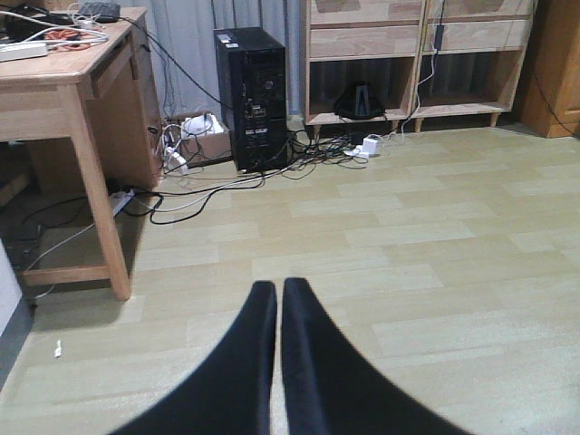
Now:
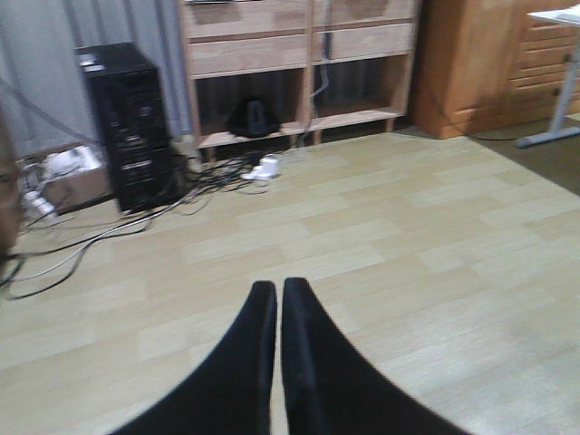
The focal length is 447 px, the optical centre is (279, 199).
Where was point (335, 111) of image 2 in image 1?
[439, 102]
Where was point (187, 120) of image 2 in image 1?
[296, 101]
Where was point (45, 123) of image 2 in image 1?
[182, 94]
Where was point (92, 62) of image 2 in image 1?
[229, 41]
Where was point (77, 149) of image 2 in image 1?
[207, 115]
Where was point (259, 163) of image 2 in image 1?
[362, 142]
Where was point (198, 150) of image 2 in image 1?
[306, 127]
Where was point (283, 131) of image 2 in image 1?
[386, 116]
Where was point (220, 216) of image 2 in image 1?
[322, 183]
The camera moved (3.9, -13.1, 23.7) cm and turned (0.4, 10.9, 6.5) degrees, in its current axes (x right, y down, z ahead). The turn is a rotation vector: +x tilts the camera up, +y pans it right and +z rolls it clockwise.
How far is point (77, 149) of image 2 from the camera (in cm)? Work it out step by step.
In image 1: (207, 115)
Lens distortion: small
With the camera's turn undone = (207, 115) rotated by (-0.4, -10.9, -6.5) degrees = (107, 128)
Disparity in x = 107 - 77 = 30 px
Pixels from centre = 107 - 279 = -172 px
Depth = (focal length · move right - pixels from centre · move ahead) / disparity = (447 · 3.9 - (-172) · 23.7) / 30 = (1743.3 - (-4076.4)) / 30 = 5819.7 / 30 = 194.0 cm
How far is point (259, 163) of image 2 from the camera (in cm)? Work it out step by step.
In image 1: (362, 142)
Lens distortion: small
With the camera's turn undone = (362, 142) rotated by (-0.4, -10.9, -6.5) degrees = (270, 142)
Disparity in y = 142 - 163 = -21 px
Pixels from centre = 142 - 199 = -57 px
Depth = (focal length · move down - pixels from centre · move ahead) / disparity = (447 · (-13.1) - (-57) · 23.7) / (-21) = (-5855.7 - (-1350.9)) / (-21) = -4504.8 / (-21) = 214.5 cm
